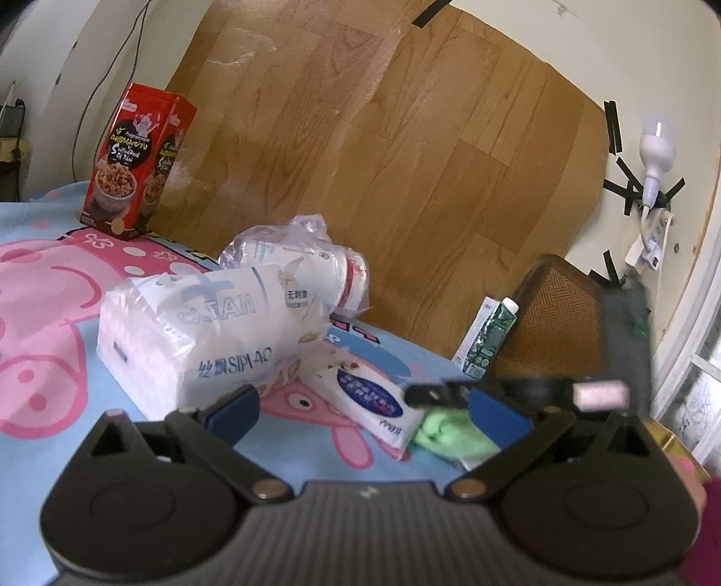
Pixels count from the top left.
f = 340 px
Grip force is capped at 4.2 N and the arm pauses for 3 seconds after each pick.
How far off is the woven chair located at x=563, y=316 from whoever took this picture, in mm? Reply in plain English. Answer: Looking through the camera, the woven chair located at x=563, y=316 is about 523 millimeters away.
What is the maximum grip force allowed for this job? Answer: 4.2 N
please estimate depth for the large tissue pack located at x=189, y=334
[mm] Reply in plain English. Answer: The large tissue pack located at x=189, y=334 sits 136 millimeters from the camera.
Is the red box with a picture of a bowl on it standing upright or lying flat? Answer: Standing upright
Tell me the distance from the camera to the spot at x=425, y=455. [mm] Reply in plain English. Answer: The spot at x=425, y=455 lies at roughly 235 millimeters from the camera.
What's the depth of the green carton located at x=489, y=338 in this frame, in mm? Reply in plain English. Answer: The distance from the camera to the green carton located at x=489, y=338 is 478 millimeters.
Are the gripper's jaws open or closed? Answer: Open
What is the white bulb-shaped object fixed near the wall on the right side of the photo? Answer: It is a light bulb.
